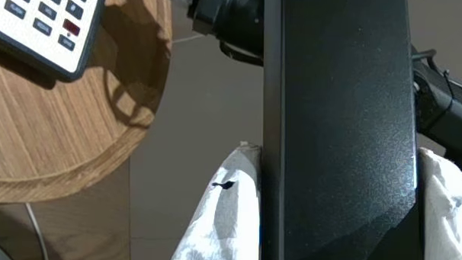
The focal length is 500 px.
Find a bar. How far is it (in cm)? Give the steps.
Position in the image: (337, 20)
Edge pixels: (261, 170), (415, 173)
Apparent size = √((415 - 261)² + (173 - 170)²) = 154 px
True size ≈ 3.2 cm
Depth = focal length · true size / apparent size = 500 · 3.2 / 154 = 10.4 cm
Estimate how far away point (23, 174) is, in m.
0.372
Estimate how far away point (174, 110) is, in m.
1.299
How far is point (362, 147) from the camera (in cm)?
10.2
